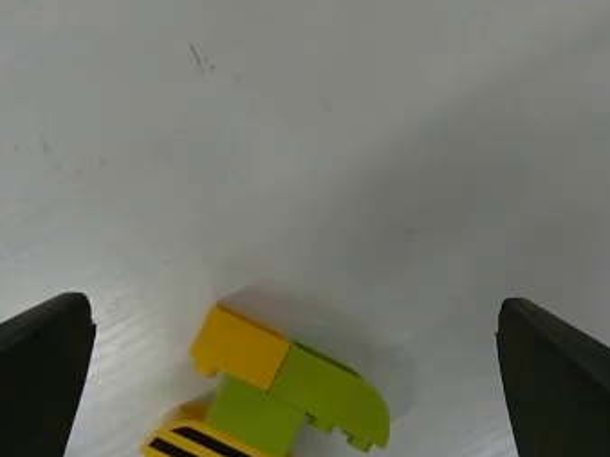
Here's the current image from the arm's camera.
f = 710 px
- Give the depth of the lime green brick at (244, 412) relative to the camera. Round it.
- 25 centimeters
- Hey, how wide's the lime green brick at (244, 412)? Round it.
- 2 centimeters
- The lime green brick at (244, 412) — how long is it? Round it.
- 3 centimeters
